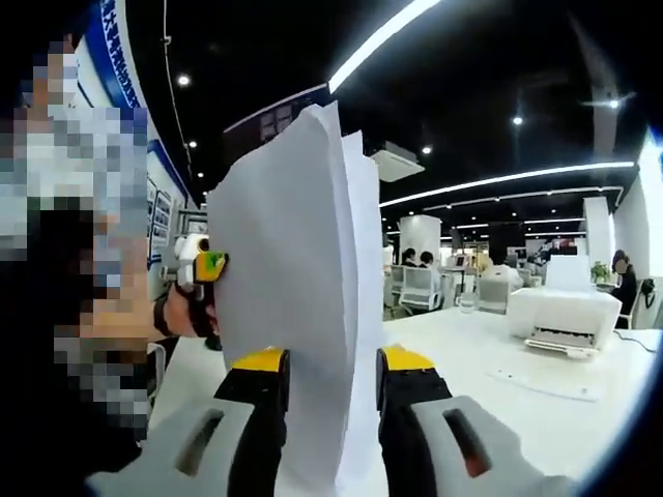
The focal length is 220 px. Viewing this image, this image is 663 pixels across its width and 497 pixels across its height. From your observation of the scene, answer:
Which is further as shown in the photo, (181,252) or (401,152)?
(401,152)

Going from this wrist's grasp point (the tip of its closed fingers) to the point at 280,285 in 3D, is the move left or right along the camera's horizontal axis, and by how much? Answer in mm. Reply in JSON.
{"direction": "left", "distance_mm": 45}

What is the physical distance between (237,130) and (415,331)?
1090 mm

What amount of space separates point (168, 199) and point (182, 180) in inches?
34.56

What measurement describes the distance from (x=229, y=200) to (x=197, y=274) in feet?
0.271

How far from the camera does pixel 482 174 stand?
10.936 ft

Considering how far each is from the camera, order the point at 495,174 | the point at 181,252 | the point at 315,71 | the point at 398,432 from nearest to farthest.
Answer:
the point at 398,432, the point at 181,252, the point at 315,71, the point at 495,174

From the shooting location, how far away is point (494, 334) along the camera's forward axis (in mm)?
529

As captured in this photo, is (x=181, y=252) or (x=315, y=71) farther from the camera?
(x=315, y=71)

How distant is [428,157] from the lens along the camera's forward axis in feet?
10.688

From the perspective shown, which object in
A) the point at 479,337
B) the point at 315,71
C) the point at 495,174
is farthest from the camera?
the point at 495,174

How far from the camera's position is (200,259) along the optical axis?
18.8 cm

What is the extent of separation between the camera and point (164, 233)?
3139 millimetres

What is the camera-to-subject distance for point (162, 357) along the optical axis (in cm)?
58.4

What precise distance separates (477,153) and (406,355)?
3936mm

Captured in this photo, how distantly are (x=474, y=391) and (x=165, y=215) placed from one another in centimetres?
444.3

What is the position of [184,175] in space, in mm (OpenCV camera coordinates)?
(-3229, -1665, 3775)

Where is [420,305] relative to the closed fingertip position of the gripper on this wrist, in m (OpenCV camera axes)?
(1.233, 0.720, 2.733)

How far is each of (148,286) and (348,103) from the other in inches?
151.96

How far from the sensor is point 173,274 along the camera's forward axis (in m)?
3.093

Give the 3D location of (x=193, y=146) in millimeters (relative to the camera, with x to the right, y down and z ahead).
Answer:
(-2520, -1902, 3028)

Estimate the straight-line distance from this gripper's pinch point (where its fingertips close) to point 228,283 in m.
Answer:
0.123

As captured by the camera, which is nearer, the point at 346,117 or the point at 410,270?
the point at 346,117

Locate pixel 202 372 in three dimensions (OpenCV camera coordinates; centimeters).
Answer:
(-23.6, 22.0, 30.0)

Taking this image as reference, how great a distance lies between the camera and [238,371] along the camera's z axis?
0.256ft

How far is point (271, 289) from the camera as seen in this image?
5.64 inches

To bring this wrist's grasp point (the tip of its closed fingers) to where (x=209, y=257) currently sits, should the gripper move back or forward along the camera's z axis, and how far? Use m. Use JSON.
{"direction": "forward", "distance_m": 0.056}
